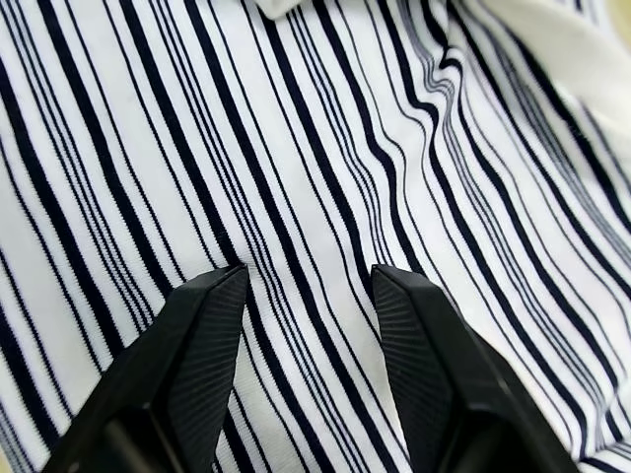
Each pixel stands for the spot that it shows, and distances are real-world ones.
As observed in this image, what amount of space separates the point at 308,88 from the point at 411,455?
0.11 m

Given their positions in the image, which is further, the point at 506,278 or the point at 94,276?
the point at 506,278

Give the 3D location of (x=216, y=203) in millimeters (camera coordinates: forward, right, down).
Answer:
(100, -33, -17)

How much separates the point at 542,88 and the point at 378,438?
0.494 feet

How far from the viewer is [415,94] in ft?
0.38

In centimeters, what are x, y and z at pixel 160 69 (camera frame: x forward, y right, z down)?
(9.6, -5.0, -5.9)

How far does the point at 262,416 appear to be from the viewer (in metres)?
0.10

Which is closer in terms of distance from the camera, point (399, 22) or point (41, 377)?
point (41, 377)

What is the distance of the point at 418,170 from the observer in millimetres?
116

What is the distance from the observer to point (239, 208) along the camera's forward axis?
101mm

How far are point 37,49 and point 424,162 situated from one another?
13.3 cm

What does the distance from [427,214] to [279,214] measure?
0.189ft

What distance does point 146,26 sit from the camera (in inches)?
3.74

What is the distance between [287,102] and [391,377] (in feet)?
0.31

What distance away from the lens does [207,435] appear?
2.68 inches

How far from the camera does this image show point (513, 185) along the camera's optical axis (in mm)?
123

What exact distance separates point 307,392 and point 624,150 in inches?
6.20

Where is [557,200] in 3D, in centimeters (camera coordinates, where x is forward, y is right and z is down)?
(12.5, 10.1, -2.2)

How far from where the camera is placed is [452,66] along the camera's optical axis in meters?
0.12

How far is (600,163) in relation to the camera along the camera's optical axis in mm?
124
